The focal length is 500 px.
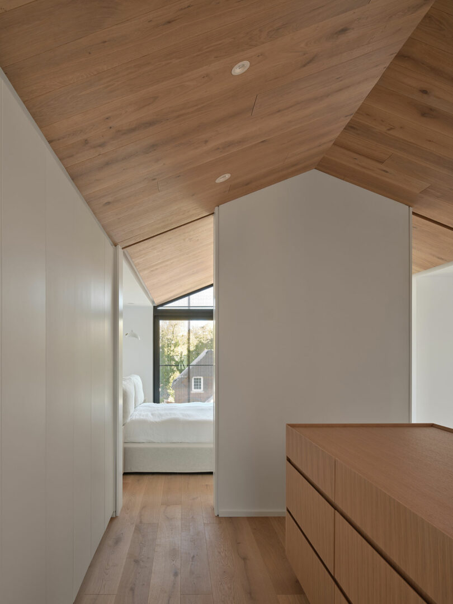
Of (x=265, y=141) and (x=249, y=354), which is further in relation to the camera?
(x=249, y=354)

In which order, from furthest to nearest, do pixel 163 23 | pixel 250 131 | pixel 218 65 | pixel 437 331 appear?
pixel 437 331
pixel 250 131
pixel 218 65
pixel 163 23

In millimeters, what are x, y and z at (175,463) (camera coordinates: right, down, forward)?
(-566, 1805, 5637)

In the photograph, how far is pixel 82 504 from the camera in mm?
2709

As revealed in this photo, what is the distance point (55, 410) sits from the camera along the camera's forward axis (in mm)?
2080

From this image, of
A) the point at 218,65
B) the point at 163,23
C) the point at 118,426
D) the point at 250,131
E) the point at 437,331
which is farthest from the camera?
the point at 437,331

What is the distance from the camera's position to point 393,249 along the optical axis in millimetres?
4332

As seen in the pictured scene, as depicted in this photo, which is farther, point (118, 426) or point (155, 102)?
point (118, 426)

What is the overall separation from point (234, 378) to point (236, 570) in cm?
151

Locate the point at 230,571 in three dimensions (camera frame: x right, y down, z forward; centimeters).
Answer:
(2, 165, 307)

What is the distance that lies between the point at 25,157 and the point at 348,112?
221 cm

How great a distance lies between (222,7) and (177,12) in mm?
175

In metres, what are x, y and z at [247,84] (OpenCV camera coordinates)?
(0.10, -1.00, 2.33)

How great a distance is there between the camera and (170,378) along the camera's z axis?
9.55 m

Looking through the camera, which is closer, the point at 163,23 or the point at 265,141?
the point at 163,23

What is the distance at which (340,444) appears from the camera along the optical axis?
93.0 inches

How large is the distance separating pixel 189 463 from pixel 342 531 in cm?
387

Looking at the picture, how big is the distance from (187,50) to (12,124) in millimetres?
702

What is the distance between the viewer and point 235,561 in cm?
323

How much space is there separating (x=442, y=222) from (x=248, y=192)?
1669 millimetres

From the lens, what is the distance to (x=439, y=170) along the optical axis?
3.40 metres

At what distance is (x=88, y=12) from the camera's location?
1.42 meters

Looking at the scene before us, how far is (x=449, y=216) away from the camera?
404 centimetres
